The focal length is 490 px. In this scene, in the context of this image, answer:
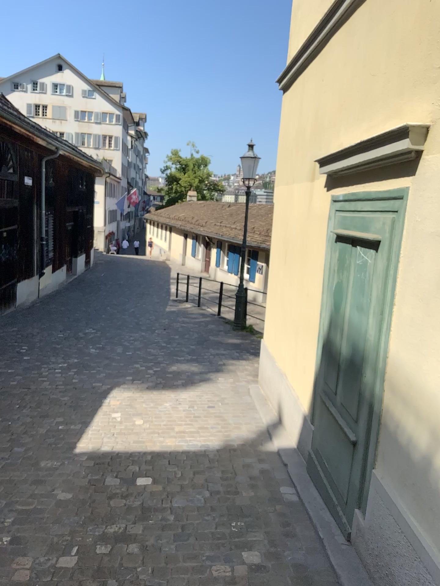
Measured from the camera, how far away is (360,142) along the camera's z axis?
2717 mm

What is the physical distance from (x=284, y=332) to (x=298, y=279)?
0.59 m

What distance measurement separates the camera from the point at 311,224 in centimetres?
397

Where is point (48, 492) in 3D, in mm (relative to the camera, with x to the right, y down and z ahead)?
(-1107, 1288, 3156)

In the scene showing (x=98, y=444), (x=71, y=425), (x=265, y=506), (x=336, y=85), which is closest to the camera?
(x=265, y=506)

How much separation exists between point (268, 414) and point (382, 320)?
2.70m

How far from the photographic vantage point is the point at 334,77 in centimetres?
354

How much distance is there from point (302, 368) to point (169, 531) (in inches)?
69.6

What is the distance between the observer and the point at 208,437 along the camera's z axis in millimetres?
4254

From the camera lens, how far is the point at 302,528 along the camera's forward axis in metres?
2.79

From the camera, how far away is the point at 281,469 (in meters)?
3.62

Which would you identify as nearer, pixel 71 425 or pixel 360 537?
pixel 360 537

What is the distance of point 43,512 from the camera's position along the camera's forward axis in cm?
289

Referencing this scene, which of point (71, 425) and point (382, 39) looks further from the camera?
point (71, 425)

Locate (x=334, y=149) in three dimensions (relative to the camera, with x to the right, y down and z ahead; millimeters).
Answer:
(756, -949, 3279)

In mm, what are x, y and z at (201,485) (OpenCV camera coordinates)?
(-131, 1319, 3346)

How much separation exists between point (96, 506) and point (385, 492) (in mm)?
1722

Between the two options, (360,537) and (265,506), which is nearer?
(360,537)

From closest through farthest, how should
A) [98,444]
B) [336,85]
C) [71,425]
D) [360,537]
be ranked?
[360,537] < [336,85] < [98,444] < [71,425]

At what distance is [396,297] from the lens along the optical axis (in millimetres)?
2211

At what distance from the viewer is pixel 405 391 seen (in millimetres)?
2092

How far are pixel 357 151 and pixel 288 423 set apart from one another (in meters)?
2.44

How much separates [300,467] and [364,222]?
194cm
